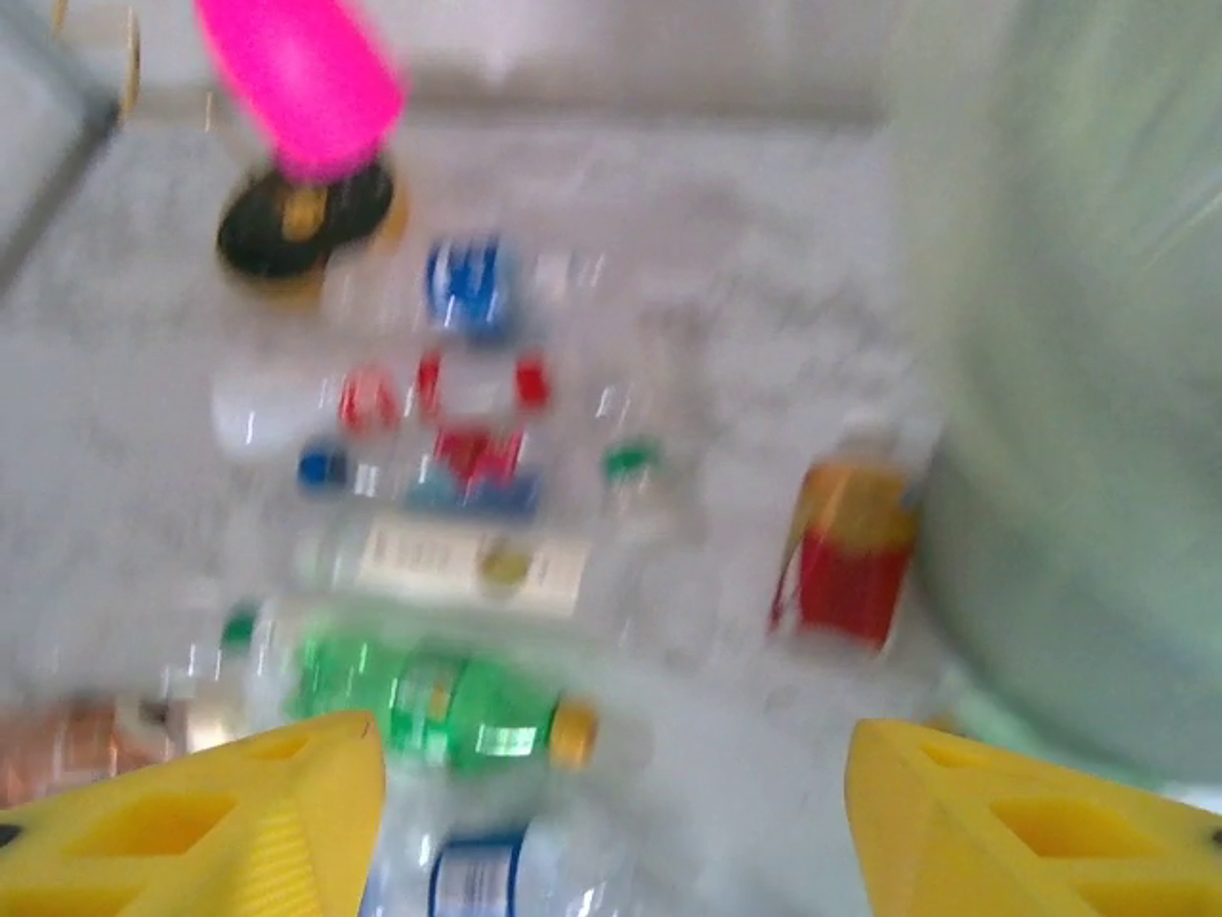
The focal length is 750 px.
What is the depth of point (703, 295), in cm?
49.4
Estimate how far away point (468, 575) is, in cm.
38.3
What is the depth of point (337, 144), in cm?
39.8
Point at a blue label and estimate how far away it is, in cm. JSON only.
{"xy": [472, 879], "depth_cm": 32.7}
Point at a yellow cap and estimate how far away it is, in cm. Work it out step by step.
Pixel: (575, 725)
Endpoints: (567, 766), (579, 703)
Apparent span = sqrt((579 - 567)^2 + (766 - 703)^2) = 64 px
True span: about 2.9 cm
Depth = focal length * true span / apparent span = 750 * 2.9 / 64 = 34.0 cm
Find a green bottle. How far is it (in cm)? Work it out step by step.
Pixel: (461, 711)
Endpoints: (425, 761), (460, 650)
Apparent span = sqrt((460 - 425)^2 + (761 - 650)^2) = 116 px
True span: about 5.4 cm
Depth = focal length * true span / apparent span = 750 * 5.4 / 116 = 34.9 cm
